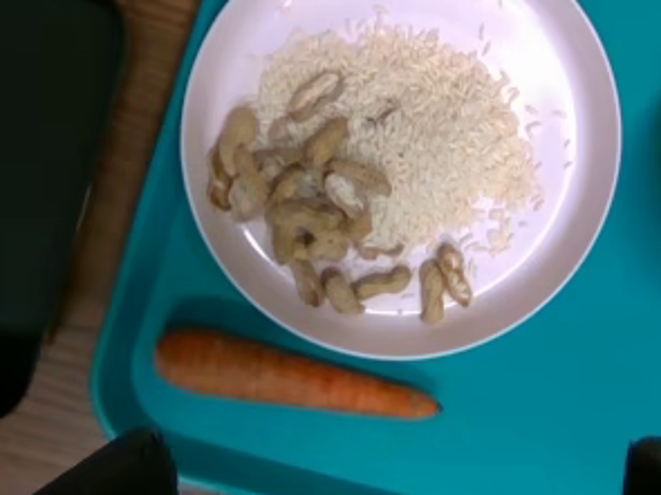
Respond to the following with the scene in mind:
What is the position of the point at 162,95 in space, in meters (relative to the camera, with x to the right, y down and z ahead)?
(-0.072, -0.066, 0.318)

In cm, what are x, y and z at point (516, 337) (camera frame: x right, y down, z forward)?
(8.8, 4.2, 34.1)

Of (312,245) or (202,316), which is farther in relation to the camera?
(202,316)

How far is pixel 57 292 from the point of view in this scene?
329 millimetres

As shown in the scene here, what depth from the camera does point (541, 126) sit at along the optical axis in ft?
1.04

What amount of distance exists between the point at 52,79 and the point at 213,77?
6.8cm

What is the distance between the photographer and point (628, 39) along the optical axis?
0.31 meters

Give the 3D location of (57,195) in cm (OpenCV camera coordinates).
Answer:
(-11.6, -2.3, 32.3)

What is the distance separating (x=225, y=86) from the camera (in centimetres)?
30.8

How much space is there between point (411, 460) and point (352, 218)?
0.415ft

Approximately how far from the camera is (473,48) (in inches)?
12.20

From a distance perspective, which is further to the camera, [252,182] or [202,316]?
[202,316]

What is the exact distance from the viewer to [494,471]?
1.167 ft

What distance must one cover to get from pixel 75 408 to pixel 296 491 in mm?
108

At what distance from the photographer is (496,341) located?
1.121ft

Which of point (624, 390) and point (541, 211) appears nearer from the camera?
point (541, 211)

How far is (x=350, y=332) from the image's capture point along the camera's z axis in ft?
1.07

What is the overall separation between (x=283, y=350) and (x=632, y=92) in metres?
0.20

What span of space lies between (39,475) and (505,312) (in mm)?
226

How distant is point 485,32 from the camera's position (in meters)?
0.31

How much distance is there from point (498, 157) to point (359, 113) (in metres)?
0.07
